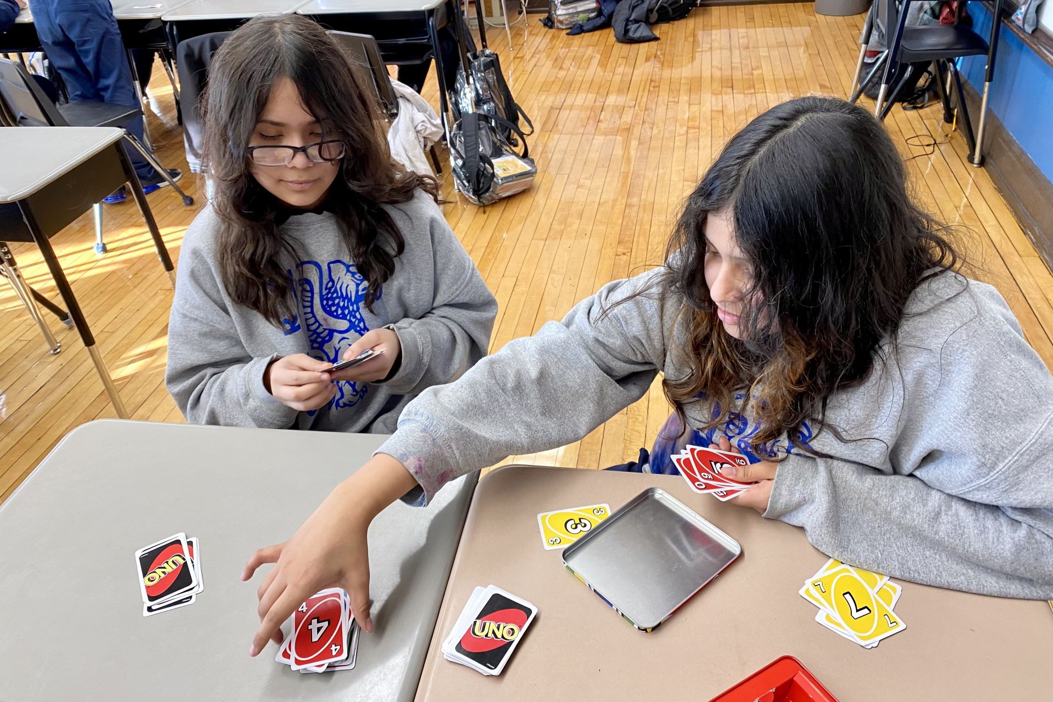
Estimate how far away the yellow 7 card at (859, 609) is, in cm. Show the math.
Endpoints: (808, 579), (905, 629)
Real span ≈ 11.3 cm
Apparent span = √((905 − 808)² + (629 − 579)²) = 109 px
Focal length ≈ 720 px
Depth = focal length × real span ÷ apparent span = 720 × 11.3 ÷ 109 = 74.6 cm
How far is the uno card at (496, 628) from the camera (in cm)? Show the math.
Endpoints: (517, 599), (475, 662)
Real span ≈ 7.8 cm
Apparent span = √((517 − 475)² + (662 − 599)²) = 76 px
Depth = focal length × real span ÷ apparent span = 720 × 7.8 ÷ 76 = 73.9 cm
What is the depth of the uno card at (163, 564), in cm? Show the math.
Endpoints: (139, 576), (191, 560)
Real span ≈ 6.6 cm
Apparent span = √((191 − 139)² + (576 − 560)²) = 54 px
Depth = focal length × real span ÷ apparent span = 720 × 6.6 ÷ 54 = 88.0 cm
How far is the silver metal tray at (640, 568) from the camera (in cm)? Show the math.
Endpoints: (602, 599), (699, 515)
Real span ≈ 14.4 cm
Apparent span = √((699 − 602)² + (599 − 515)²) = 128 px
Depth = focal length × real span ÷ apparent span = 720 × 14.4 ÷ 128 = 81.0 cm
